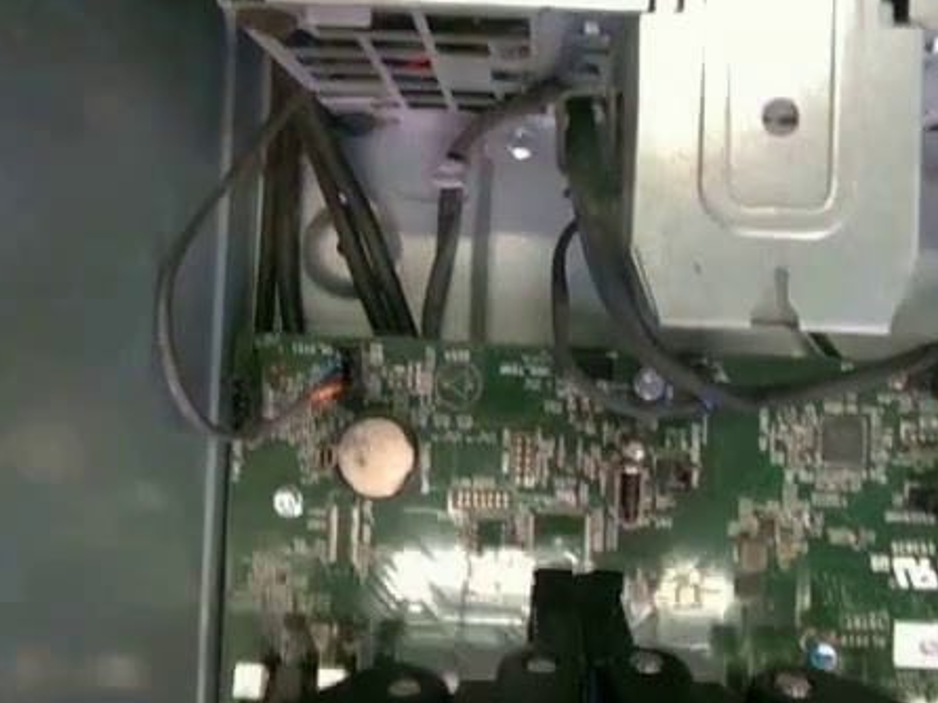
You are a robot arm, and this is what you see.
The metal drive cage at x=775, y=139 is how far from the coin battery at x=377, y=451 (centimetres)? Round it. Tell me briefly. From the coin battery at x=377, y=451 to the metal drive cage at x=775, y=139 it is 13 cm.
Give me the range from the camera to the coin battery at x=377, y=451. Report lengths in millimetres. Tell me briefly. Along the camera's viewing axis, the coin battery at x=377, y=451 is 215 mm out.
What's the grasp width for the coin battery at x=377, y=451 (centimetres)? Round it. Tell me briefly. Side to side, the width of the coin battery at x=377, y=451 is about 2 cm.
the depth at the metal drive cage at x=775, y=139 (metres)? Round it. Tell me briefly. The z-distance from the camera to the metal drive cage at x=775, y=139 is 0.14 m.
